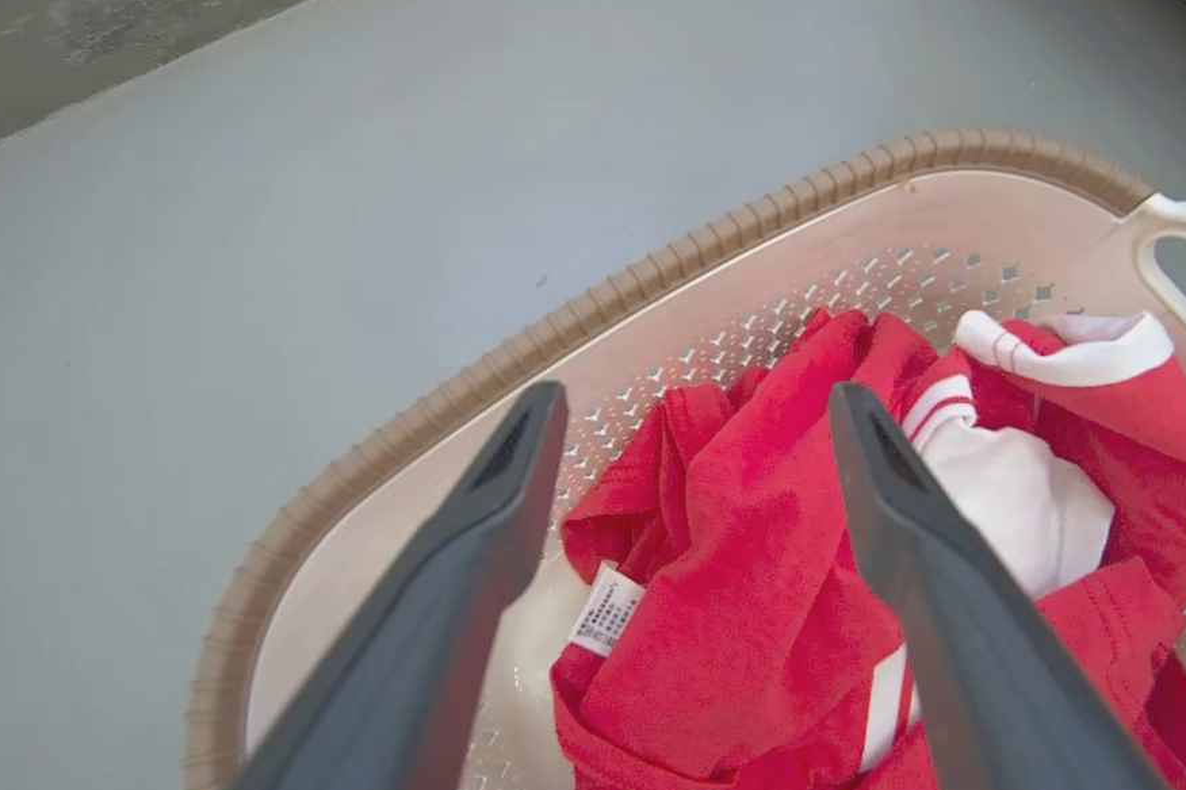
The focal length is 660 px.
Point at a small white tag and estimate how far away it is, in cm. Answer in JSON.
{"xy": [607, 608], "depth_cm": 21.3}
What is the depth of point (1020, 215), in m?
0.20
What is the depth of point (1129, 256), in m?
0.19
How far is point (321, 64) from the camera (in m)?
0.39
